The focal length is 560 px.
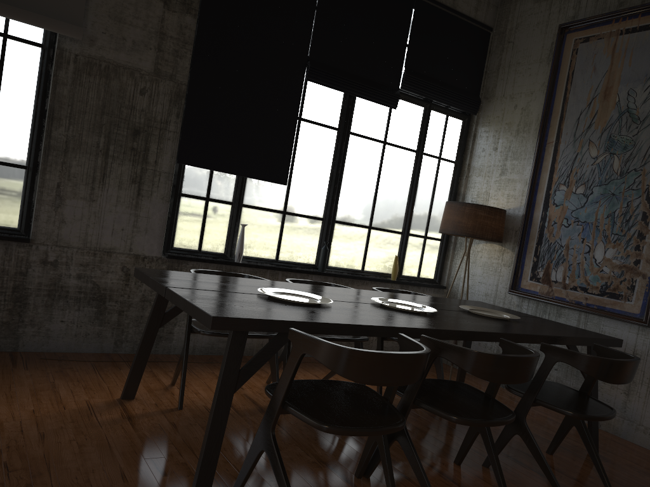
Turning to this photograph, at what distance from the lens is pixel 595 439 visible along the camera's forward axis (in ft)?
15.7

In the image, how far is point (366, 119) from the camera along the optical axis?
21.6ft

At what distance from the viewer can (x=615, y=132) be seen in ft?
18.7

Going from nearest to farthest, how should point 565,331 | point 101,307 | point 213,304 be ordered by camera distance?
point 213,304 < point 565,331 < point 101,307

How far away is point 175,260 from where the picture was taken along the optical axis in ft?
18.2

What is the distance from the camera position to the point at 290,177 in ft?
20.2

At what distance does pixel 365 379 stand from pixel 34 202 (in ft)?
12.0

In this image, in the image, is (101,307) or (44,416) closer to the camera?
(44,416)

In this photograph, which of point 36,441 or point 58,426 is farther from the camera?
point 58,426

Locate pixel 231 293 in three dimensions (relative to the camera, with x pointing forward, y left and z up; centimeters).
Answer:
(365, 61, -21)

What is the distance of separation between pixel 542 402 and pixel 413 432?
3.65 ft

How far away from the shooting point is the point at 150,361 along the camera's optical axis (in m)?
5.30

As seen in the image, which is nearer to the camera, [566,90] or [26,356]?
[26,356]

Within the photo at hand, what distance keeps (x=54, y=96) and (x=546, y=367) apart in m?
4.47

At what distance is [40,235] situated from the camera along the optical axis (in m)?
4.88

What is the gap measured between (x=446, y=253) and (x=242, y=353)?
5.03 m

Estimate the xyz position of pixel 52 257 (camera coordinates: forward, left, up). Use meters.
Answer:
(4.95, 2.40, 0.04)

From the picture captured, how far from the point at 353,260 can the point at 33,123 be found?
3.65 metres

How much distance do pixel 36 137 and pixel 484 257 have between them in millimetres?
5096

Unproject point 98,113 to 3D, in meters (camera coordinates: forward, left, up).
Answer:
(4.98, 2.00, 1.32)

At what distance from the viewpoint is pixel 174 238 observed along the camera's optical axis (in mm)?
5599

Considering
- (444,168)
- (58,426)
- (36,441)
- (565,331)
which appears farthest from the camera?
(444,168)

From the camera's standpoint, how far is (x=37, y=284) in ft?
16.1
